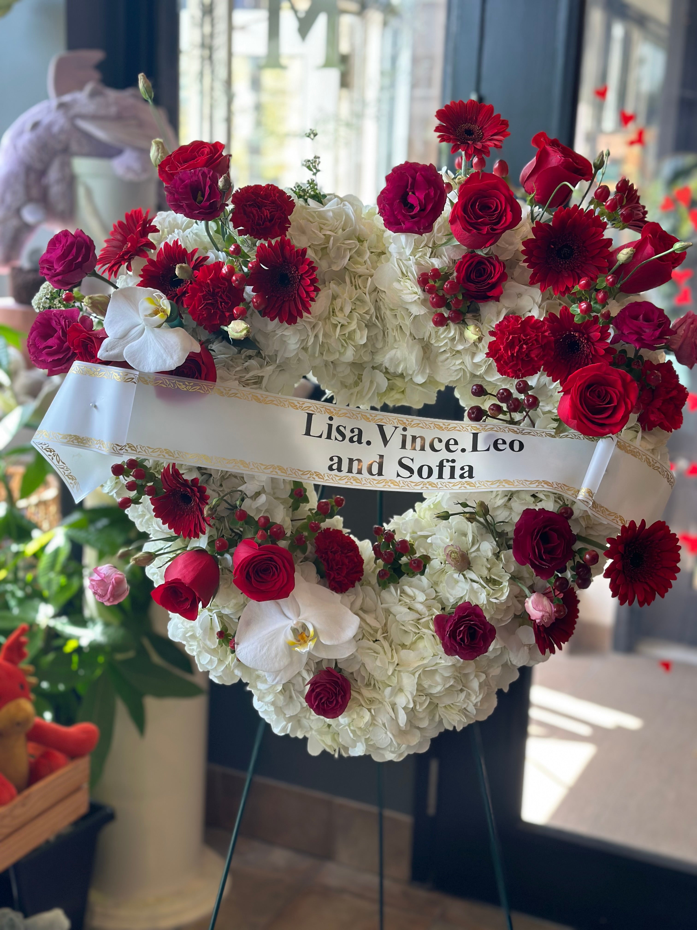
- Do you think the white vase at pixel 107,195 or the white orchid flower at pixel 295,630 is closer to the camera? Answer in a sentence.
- Pretty sure it's the white orchid flower.
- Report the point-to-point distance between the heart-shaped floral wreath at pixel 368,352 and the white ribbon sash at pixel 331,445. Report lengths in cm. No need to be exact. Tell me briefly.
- Around 9 centimeters, point to point.
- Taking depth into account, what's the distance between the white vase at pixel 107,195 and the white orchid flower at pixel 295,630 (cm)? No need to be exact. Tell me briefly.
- ~79 centimeters
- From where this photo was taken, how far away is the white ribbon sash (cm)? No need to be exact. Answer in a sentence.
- I'd estimate 114 centimeters.
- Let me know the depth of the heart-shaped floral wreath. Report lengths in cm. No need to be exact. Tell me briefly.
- About 117 centimeters from the camera.
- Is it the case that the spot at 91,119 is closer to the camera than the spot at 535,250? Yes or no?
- No
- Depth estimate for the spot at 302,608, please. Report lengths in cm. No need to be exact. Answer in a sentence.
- It's 111 centimeters away.
